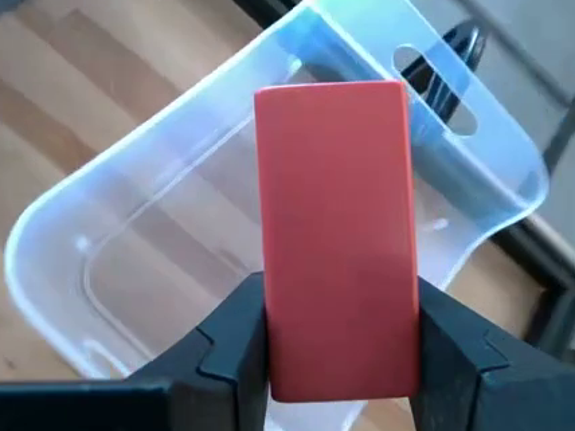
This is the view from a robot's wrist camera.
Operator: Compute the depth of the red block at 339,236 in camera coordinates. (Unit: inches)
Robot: Approximately 3.3 in.
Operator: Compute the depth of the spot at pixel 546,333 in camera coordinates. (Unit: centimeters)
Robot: About 27.4 cm from the camera.
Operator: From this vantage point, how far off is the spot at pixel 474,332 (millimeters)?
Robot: The spot at pixel 474,332 sits about 74 mm away.
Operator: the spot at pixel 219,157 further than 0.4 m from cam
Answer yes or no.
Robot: no
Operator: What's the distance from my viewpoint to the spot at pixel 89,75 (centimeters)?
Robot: Approximately 22.7 cm.
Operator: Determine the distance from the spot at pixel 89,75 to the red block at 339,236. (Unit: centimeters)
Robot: My estimate is 19.9 cm.
